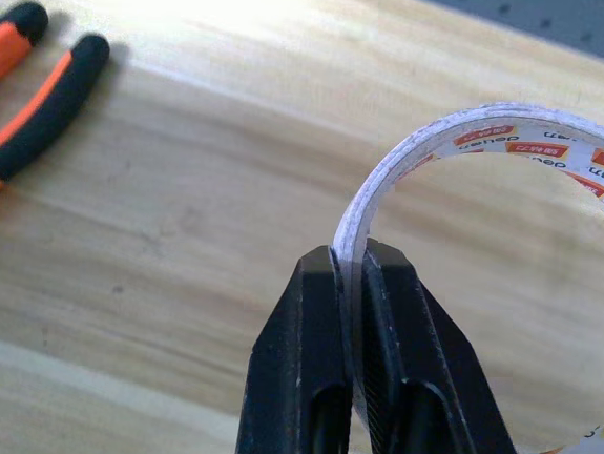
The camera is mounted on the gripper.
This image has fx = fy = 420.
Can you tell if the surface at (215, 34) is more than 100 mm away from the camera?
Answer: Yes.
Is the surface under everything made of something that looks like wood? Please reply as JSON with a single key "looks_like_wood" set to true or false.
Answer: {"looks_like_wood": true}
I want to know how far the surface at (215, 34) is from the tape at pixel (522, 277). A rough figure will do.
Answer: About 176 mm.
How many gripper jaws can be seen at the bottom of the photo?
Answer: Two jaws
With the surface at (601, 171) as zero, what's the depth of the tape at pixel (522, 277)? A rough figure will do.
Answer: About 60 mm.
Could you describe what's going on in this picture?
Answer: A dark gripper is holding the edge of a pale ring, which looks like a tape roll or its cardboard core, with red and white printing on its inner side. Beneath it is a light wooden surface with visible grain. A pair of orange and black handles pokes in at the upper left, and a strip of dark grey dotted material shows at the top right.
